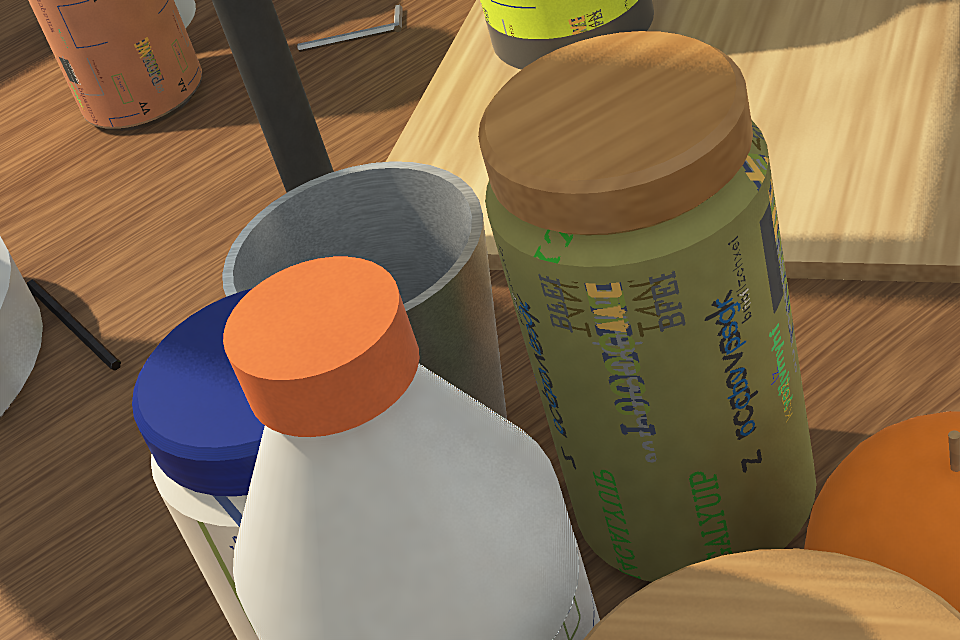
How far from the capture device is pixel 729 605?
27.8cm

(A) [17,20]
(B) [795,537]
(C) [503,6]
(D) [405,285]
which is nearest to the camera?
(B) [795,537]

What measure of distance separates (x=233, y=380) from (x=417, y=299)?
0.241 feet

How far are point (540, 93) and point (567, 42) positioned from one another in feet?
0.788

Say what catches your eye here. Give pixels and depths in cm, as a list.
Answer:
- hex key (356, 34): 67.9 cm

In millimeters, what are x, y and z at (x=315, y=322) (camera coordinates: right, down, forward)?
(-27, 0, 265)

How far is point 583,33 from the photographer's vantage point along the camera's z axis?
602mm

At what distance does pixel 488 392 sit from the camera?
45.5 centimetres

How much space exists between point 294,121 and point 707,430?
0.197 meters

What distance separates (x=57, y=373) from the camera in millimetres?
557

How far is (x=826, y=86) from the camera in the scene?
0.566 meters

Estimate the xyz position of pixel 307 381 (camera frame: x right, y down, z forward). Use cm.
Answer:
(-2.7, 1.0, 25.6)

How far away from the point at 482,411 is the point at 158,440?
0.285ft

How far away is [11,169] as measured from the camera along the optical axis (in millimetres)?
667

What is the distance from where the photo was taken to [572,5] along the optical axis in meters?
0.593

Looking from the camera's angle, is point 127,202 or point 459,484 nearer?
point 459,484

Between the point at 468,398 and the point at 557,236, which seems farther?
the point at 557,236

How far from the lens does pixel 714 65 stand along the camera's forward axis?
362 mm
